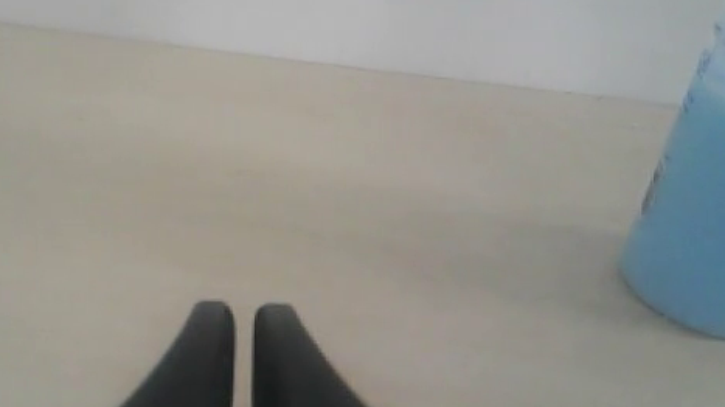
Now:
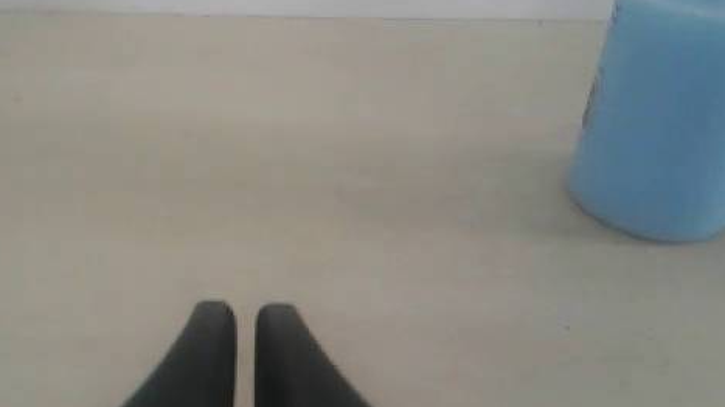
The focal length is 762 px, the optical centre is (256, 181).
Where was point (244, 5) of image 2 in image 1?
[306, 50]
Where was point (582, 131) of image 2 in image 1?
[641, 215]
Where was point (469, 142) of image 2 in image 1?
[522, 211]
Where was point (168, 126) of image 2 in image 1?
[222, 161]
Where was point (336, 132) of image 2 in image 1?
[388, 186]
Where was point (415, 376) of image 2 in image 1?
out of view
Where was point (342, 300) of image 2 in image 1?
[383, 358]
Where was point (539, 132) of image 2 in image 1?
[593, 210]
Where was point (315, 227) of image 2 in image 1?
[361, 280]
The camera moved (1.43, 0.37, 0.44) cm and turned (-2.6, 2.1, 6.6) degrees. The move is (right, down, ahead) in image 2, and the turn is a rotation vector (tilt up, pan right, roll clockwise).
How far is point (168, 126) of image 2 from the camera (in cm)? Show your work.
Same point in image 1: (222, 161)
Lens distortion: small
With the camera's turn undone = (222, 161) rotated by (2.6, -2.1, -6.6) degrees = (190, 132)
Parallax in x = 190 - 168 = 22 px
Pixels from centre = 190 - 256 = -66 px
Depth = (focal length * move right - pixels from centre * move ahead) / parallax = (762 * 1.43 - (-66) * 0.44) / 22 = (1089.66 - (-29.04)) / 22 = 1118.7 / 22 = 50.9 cm
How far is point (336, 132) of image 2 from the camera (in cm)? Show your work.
Same point in image 1: (388, 186)
Lens distortion: small
With the camera's turn undone = (388, 186) rotated by (2.6, -2.1, -6.6) degrees = (357, 138)
Parallax in x = 357 - 336 = 21 px
Pixels from centre = 357 - 256 = 101 px
Depth = (focal length * move right - pixels from centre * move ahead) / parallax = (762 * 1.43 - 101 * 0.44) / 21 = (1089.66 - 44.44) / 21 = 1045.22 / 21 = 49.8 cm
